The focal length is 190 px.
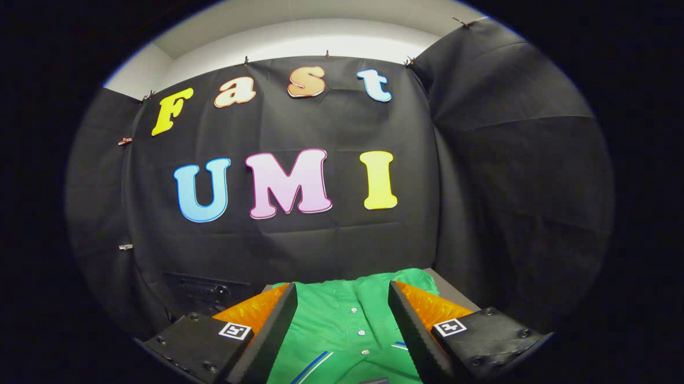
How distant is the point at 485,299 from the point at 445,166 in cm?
81.5

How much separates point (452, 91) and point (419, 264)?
108.7 centimetres

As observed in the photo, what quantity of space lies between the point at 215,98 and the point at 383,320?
1.22 m

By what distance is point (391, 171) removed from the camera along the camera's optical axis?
878 mm

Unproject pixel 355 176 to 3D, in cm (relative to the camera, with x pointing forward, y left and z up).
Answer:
(85.2, -6.2, 8.2)

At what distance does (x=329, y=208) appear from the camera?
814mm

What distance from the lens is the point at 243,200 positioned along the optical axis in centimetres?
73.7

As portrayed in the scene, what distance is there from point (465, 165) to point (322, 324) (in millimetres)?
922

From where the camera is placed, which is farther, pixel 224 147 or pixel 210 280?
pixel 224 147

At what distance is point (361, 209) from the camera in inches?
33.08

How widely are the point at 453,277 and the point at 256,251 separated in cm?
96.2

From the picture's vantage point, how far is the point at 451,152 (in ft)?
2.78

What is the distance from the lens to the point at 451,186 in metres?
0.83

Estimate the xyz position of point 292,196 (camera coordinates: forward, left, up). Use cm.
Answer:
(78.8, 20.9, -1.8)

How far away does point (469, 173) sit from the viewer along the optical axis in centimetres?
75.6

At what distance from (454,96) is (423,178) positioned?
0.57 meters

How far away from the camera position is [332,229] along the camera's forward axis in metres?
0.81

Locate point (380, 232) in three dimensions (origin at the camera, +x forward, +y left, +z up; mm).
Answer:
(841, -176, -212)

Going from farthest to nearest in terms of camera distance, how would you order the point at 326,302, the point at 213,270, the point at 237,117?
the point at 237,117
the point at 213,270
the point at 326,302

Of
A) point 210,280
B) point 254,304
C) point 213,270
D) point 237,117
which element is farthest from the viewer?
point 237,117

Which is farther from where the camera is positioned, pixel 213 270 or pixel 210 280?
pixel 213 270

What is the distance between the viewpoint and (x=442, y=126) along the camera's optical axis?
0.88 m

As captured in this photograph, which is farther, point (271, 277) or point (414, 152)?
point (414, 152)
